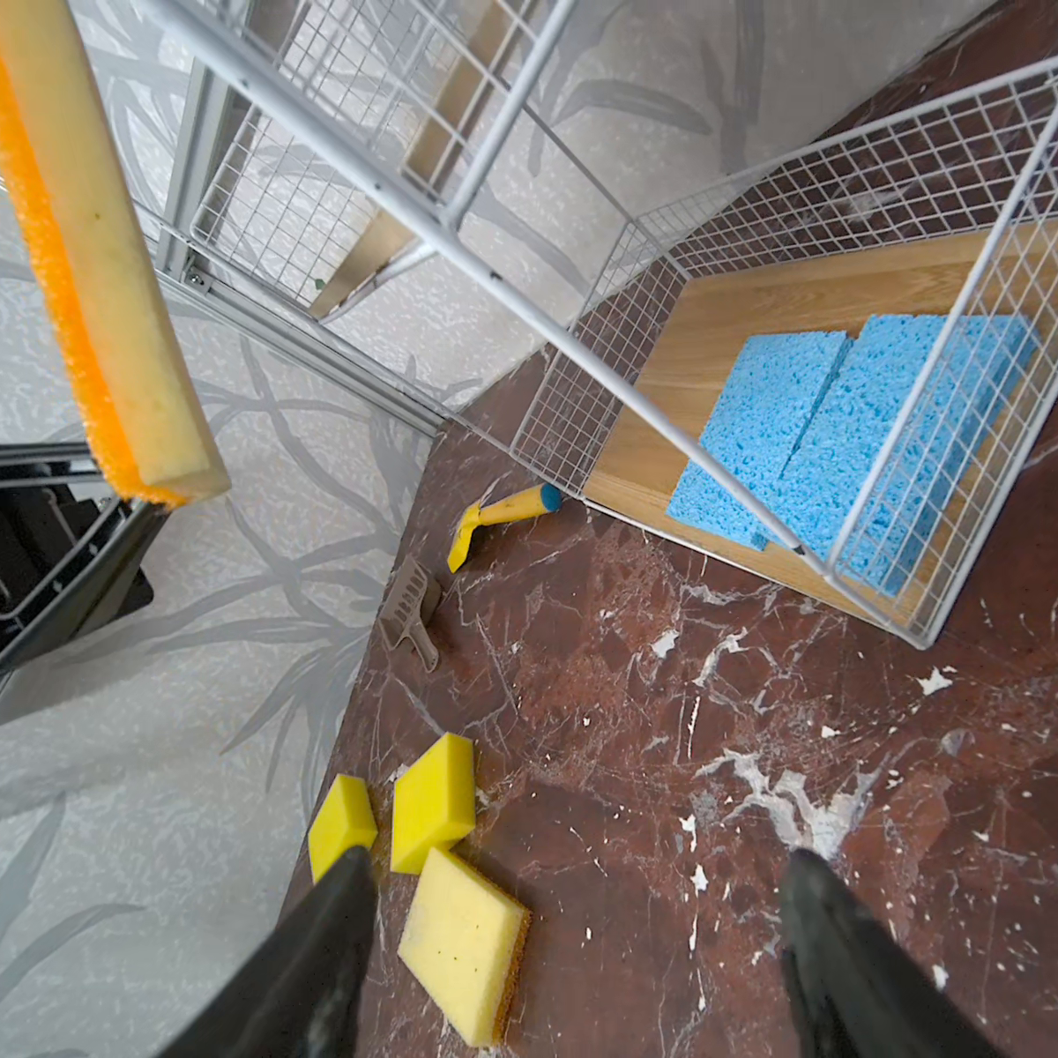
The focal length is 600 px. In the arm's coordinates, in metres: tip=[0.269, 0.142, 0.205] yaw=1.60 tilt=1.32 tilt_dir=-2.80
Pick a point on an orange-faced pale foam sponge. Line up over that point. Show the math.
Orange-faced pale foam sponge: pixel (24, 56)
Spot straight below the gripper: (1030, 971)
Gap right in the picture ≈ -0.023 m
Gap up in the picture ≈ 0.137 m
Picture right, in the arm's axes = (cos(yaw), sin(yaw)) = (cos(1.60), sin(1.60)) = (-0.029, 1.000)
Picture up, in the arm's axes = (-sin(yaw), cos(yaw)) = (-1.000, -0.029)
Move = gap right × picture right + gap up × picture up = -0.023 × (-0.029, 1.000) + 0.137 × (-1.000, -0.029) = (-0.136, -0.027) m
Goal = tip + move = (0.269, 0.142) + (-0.136, -0.027) = (0.133, 0.115) m
Distance to move = √((-0.136)² + (-0.027)²) = 0.139 m
Lined up before the move (within 0.02 m)? 0.139 ≥ 0.02, so no
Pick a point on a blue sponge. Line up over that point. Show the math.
Blue sponge: pixel (782, 372)
Spot straight below the gripper: (1030, 971)
Gap right in the picture ≈ 0.005 m (as if seen from straight overhead; perspective puts the point's pixel left of the landing spot)
Gap up in the picture ≈ 0.269 m
Picture right, in the arm's axes = (cos(yaw), sin(yaw)) = (cos(1.60), sin(1.60)) = (-0.029, 1.000)
Picture up, in the arm's axes = (-sin(yaw), cos(yaw)) = (-1.000, -0.029)
Move = gap right × picture right + gap up × picture up = 0.005 × (-0.029, 1.000) + 0.269 × (-1.000, -0.029) = (-0.269, -0.003) m
Goal = tip + move = (0.269, 0.142) + (-0.269, -0.003) = (0.000, 0.139) m
Distance to move = √((-0.269)² + (-0.003)²) = 0.269 m
Lined up before the move (within 0.02 m)? 0.269 ≥ 0.02, so no
